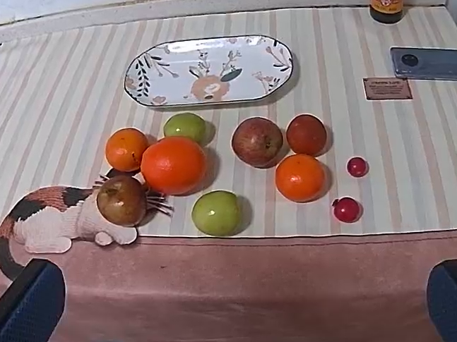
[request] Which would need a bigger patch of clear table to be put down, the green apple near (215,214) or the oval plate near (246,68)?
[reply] the oval plate
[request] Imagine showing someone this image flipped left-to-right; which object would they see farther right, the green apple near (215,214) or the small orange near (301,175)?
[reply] the green apple
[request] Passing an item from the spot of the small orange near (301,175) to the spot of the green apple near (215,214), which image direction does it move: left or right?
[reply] left
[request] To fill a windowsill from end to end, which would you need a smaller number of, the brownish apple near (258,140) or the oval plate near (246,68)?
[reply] the oval plate
